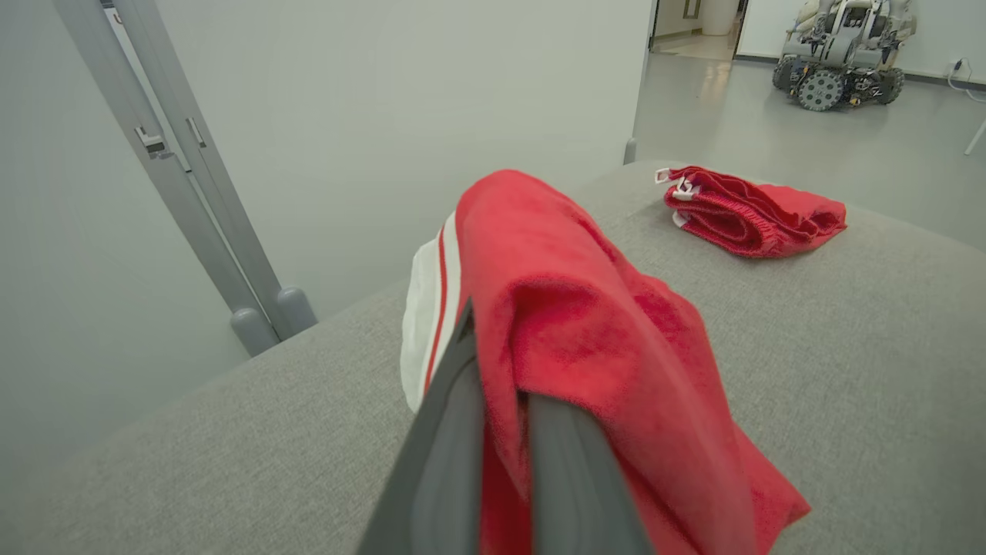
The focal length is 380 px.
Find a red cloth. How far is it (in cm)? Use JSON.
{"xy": [765, 220], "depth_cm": 33.9}
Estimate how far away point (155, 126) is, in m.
0.40
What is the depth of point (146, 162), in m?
0.41
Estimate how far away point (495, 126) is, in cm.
71.5
